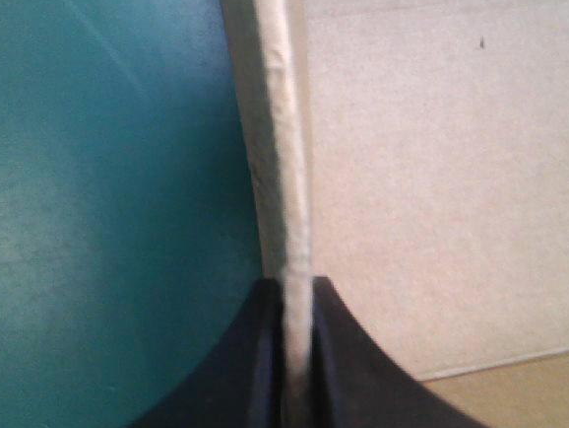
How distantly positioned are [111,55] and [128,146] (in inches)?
1.20

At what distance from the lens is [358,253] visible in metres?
0.19

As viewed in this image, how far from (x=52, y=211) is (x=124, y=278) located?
0.04m

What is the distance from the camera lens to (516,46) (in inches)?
6.95

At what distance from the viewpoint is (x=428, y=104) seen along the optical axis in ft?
0.58

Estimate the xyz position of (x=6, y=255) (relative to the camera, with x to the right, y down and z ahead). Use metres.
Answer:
(-0.098, 0.015, 0.175)

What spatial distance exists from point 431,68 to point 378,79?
2.0 cm

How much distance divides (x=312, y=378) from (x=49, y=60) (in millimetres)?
132

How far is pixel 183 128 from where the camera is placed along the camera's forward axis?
169 mm

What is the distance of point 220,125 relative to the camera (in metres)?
0.17

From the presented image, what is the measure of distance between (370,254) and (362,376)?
0.378 ft

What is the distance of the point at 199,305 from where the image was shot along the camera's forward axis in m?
0.19

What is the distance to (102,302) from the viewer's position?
0.18 m

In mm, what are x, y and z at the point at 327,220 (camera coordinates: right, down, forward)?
(16, 2, 183)

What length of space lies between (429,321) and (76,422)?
14.4 centimetres

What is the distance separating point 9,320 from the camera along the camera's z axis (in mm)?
182

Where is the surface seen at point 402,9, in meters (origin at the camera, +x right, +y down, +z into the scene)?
(0.041, -0.072, 0.167)

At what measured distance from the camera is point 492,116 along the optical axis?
0.598 feet
